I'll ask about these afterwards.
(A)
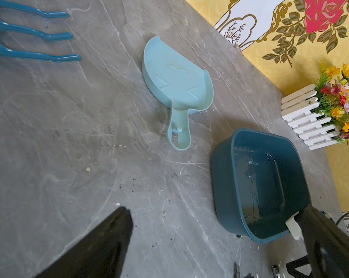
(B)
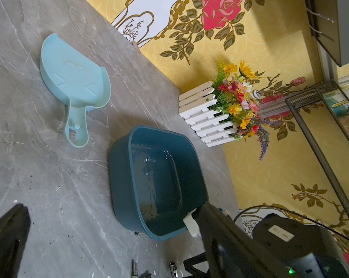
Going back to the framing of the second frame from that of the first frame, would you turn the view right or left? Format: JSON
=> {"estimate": "right"}
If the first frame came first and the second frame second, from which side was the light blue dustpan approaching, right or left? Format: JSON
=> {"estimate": "right"}
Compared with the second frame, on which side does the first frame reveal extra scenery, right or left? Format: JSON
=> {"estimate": "left"}
